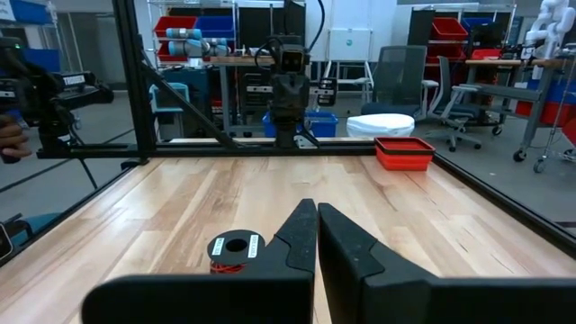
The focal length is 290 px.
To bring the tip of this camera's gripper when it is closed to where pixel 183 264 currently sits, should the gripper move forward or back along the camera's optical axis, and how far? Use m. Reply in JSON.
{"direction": "forward", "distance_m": 0.254}

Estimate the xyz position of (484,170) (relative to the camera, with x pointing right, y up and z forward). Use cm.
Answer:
(184.3, -6.5, 272.9)

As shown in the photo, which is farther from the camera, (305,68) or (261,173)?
(261,173)

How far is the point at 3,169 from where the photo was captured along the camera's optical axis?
2732 mm

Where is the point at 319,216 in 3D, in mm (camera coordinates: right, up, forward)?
(9, -16, 89)

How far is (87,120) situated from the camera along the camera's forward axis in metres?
4.567

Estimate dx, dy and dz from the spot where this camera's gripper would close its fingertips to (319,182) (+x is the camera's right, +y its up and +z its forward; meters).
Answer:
(0.052, -0.020, 0.494)

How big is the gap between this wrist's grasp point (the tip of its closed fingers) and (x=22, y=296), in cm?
38.4

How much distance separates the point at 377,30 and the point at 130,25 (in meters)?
4.827

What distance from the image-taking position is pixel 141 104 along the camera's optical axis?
0.702m

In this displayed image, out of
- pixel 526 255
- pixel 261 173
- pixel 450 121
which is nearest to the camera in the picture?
pixel 526 255

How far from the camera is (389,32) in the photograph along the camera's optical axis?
4756mm

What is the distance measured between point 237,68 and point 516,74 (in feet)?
10.638

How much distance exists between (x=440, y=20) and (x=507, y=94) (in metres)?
1.880

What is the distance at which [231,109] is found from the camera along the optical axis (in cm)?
282.9

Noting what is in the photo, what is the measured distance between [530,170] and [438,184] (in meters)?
2.898

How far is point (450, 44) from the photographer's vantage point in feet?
13.986

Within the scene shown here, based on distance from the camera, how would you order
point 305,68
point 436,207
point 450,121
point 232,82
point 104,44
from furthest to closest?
point 104,44, point 450,121, point 232,82, point 305,68, point 436,207

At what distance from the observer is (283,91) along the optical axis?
546mm

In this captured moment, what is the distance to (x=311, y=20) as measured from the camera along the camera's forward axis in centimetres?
450.1

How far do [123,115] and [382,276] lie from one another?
18.427 feet

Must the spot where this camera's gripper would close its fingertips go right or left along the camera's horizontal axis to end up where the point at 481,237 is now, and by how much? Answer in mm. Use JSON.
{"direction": "right", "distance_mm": 265}

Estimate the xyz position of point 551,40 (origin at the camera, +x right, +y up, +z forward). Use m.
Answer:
(2.400, 1.125, 2.650)

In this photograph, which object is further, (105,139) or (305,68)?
(105,139)

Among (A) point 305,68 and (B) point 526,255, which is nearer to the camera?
(B) point 526,255

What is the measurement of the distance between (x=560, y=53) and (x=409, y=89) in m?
1.329

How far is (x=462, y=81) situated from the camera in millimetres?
3858
